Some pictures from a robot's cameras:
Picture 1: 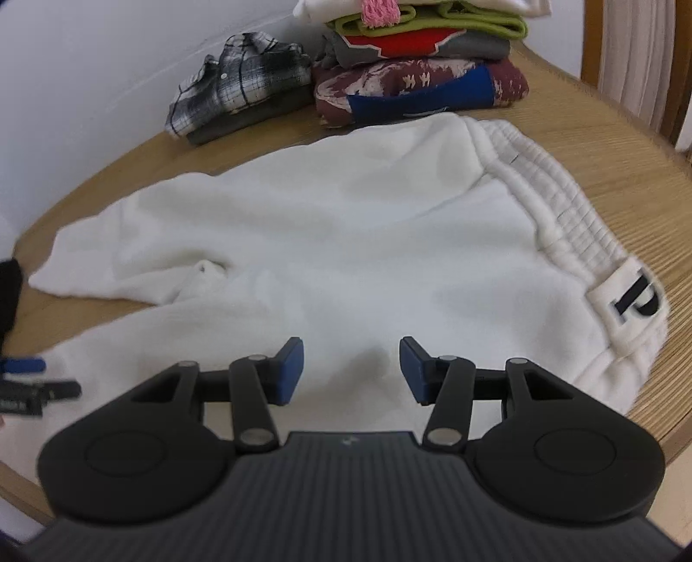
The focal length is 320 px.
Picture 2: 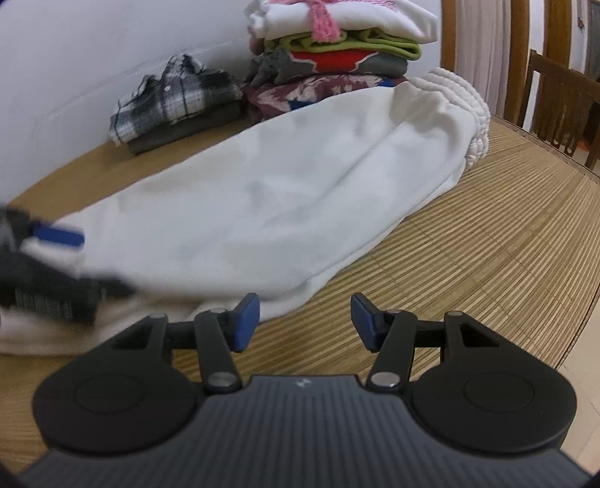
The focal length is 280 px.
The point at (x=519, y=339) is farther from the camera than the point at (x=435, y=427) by 0.11m.
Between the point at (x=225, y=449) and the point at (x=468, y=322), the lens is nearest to the point at (x=225, y=449).
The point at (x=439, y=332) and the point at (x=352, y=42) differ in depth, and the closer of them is the point at (x=439, y=332).
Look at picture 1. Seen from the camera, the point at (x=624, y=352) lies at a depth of 0.16m.
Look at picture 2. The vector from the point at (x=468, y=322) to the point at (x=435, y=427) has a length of 0.05m.
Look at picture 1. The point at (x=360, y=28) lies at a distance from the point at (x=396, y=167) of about 0.18m.
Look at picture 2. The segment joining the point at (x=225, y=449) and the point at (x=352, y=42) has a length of 0.45m.
